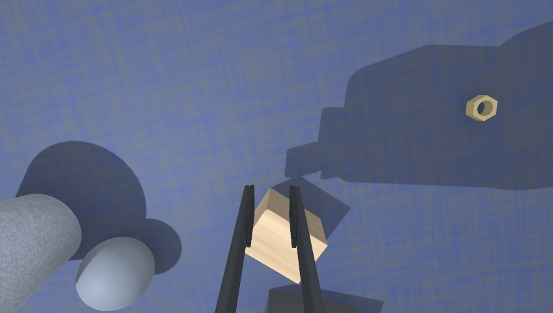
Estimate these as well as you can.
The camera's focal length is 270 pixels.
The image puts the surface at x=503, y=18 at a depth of 14.8 cm.
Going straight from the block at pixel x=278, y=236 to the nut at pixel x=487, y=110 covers 14.3 cm.
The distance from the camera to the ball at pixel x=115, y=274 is 15.0 cm.
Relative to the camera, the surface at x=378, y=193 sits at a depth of 17.4 cm.
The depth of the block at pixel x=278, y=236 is 14.6 cm.
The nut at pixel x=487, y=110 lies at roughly 15.7 cm from the camera.
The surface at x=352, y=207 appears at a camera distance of 17.6 cm.
